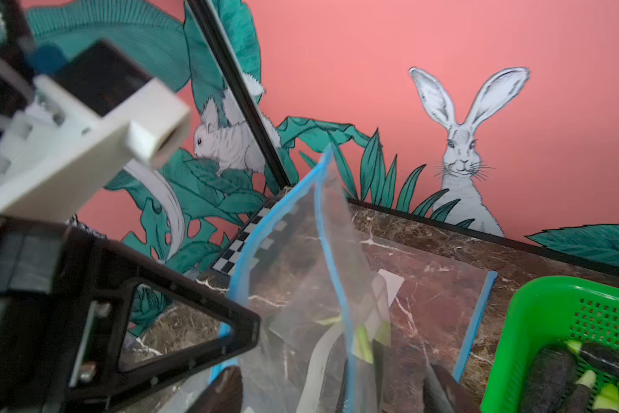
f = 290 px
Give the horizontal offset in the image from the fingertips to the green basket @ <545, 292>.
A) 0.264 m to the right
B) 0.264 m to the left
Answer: A
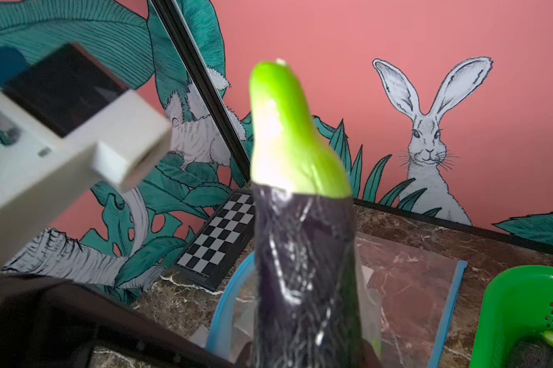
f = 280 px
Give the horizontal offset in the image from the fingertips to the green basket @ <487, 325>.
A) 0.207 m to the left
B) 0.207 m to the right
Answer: B
